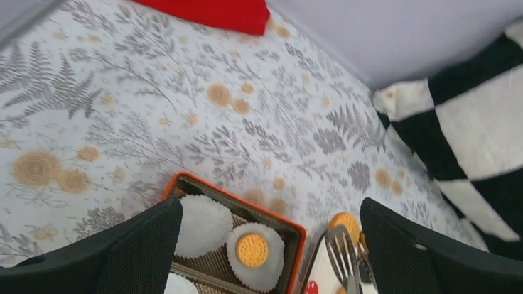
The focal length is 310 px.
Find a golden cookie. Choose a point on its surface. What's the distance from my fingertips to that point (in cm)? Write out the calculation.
Where the fingertips would meet: at (272, 203), depth ≈ 14.9 cm
Golden cookie: at (253, 246), depth ≈ 43.5 cm
Ahead = object depth - fingertip depth = 43.5 - 14.9 = 28.6 cm
Right of the fingertips ≈ -3.1 cm
Down from the fingertips ≈ 9.7 cm
Distance = √(ahead² + right² + down²) = √(28.6² + (-3.1)² + 9.7²) = 30.4 cm
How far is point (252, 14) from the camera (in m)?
0.559
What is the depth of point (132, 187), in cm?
40.1
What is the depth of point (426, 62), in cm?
59.9
